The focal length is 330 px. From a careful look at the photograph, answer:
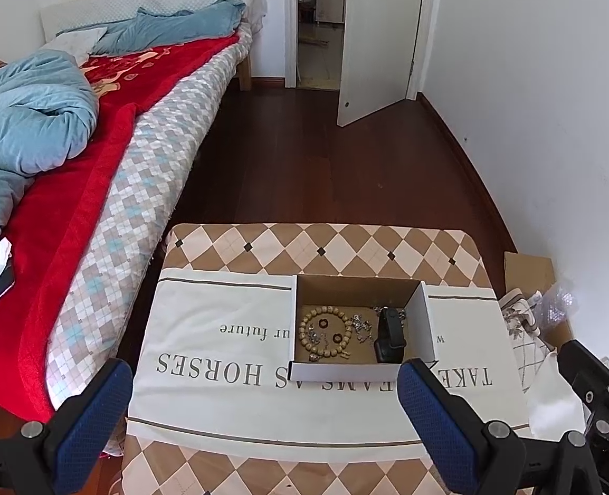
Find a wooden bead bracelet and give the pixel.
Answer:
[322,326]

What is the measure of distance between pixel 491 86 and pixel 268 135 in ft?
3.802

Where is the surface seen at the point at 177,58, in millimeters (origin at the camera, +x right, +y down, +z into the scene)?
(-508, -811, 1124)

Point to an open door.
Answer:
(382, 13)

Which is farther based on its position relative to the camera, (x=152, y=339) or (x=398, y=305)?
(x=398, y=305)

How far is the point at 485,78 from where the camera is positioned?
4.029 feet

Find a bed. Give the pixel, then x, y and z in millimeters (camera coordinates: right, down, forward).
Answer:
(76, 203), at (-434, -92, 506)

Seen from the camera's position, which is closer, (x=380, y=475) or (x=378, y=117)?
(x=380, y=475)

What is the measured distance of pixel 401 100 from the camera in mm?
2069

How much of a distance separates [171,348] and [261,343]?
0.413 feet

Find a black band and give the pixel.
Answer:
(390, 343)

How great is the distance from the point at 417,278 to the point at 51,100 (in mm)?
870

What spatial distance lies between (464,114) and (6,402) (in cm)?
209.1

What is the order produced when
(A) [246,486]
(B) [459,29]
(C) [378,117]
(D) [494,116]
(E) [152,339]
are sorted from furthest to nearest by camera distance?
(C) [378,117]
(B) [459,29]
(D) [494,116]
(E) [152,339]
(A) [246,486]

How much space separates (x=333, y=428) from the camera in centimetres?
35.4

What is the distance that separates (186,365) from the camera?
0.390m

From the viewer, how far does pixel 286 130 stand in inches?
65.20

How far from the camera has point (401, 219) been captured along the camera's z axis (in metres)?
1.265

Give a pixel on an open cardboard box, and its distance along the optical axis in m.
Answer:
(424, 324), 0.398 m

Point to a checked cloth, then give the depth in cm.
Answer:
[314,488], 30.1 cm

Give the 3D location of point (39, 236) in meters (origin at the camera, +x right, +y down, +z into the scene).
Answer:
(-0.475, -0.028, 0.441)

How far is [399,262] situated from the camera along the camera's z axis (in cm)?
53.2

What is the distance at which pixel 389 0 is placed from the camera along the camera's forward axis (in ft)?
4.365
